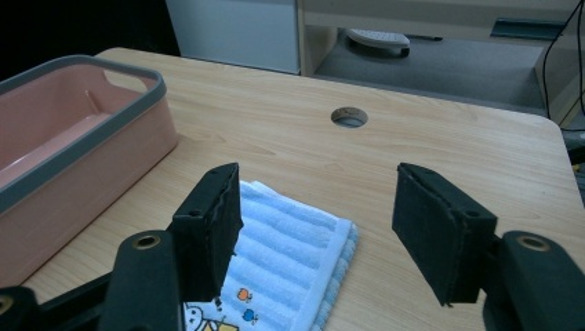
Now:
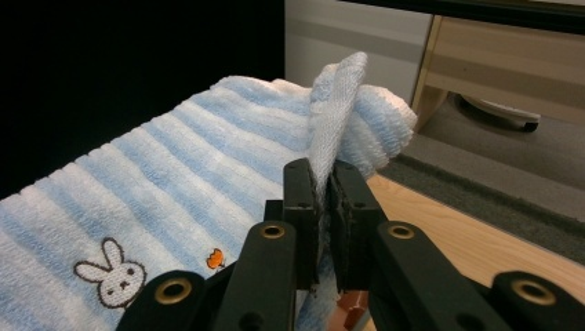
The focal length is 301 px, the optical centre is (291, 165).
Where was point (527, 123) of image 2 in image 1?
[402, 49]
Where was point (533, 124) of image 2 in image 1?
[406, 50]
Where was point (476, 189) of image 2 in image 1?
hidden
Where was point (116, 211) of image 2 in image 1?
out of view
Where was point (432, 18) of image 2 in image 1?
out of view
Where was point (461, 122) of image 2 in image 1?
[351, 58]
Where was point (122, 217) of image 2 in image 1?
out of view
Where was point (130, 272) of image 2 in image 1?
out of view
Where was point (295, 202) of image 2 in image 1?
on the gripper
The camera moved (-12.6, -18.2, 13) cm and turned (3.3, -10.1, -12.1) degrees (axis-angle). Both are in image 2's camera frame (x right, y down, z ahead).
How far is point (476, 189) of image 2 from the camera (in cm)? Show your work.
Match in image 1: hidden, so can't triangulate
Depth by eye ≈ 120.8 cm
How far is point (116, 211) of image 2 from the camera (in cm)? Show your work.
Match in image 1: out of view, so can't triangulate
Depth by eye ≈ 12.9 cm
